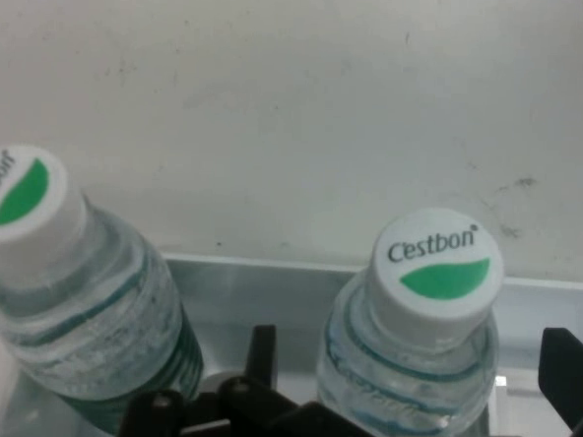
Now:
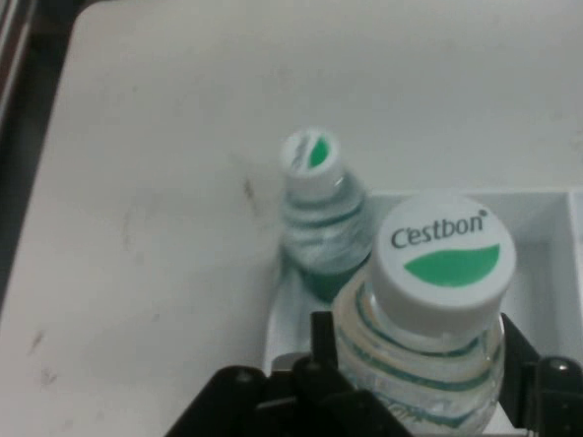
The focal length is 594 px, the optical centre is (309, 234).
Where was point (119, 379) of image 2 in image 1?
out of view
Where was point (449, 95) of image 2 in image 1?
[339, 125]
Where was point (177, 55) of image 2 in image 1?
out of view
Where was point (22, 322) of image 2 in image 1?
out of view
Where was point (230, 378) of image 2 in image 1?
on the gripper
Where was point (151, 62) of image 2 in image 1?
out of view
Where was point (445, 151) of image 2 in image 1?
[327, 197]
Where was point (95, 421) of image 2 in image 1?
out of view
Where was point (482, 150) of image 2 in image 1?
[374, 201]
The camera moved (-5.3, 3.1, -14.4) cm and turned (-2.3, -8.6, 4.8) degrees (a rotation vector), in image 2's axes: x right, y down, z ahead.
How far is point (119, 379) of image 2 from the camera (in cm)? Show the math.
Match in image 1: out of view, so can't triangulate
Estimated depth ≈ 48.0 cm
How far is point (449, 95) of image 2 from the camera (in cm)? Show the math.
Match in image 1: (339, 125)
Lens distortion: small
Without the rotation = (339, 125) rotated by (2.3, 8.6, -4.8) degrees = (420, 92)
Parallax in x = 420 - 449 = -29 px
Pixels from centre = 420 - 309 = 111 px
Depth = (focal length × move right - pixels from centre × move ahead) / parallax = (594 × (-5.3) - 111 × (-14.4)) / (-29) = (-3148.2 - (-1598.4)) / (-29) = -1549.8 / (-29) = 53.4 cm
